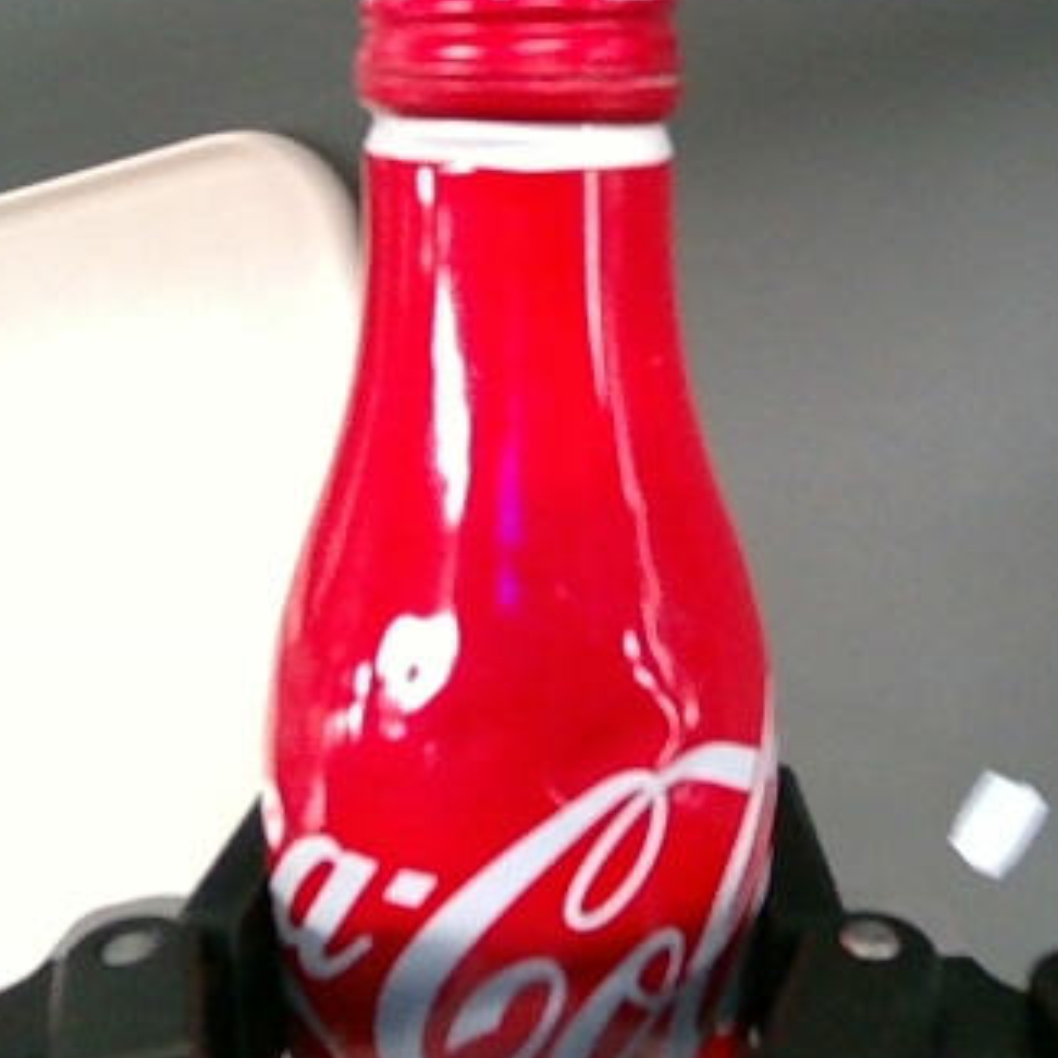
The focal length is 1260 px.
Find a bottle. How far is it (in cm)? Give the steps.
Position in the image: (520, 795)
Endpoints: (311, 529), (729, 529)
Span in pixels = 729 − 311 = 418 px
True span ≈ 3.6 cm
Distance = focal length × true span / span in pixels = 1260 × 3.6 / 418 = 10.9 cm
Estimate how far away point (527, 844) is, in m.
0.100
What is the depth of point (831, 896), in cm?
11.7
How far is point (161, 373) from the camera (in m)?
0.416
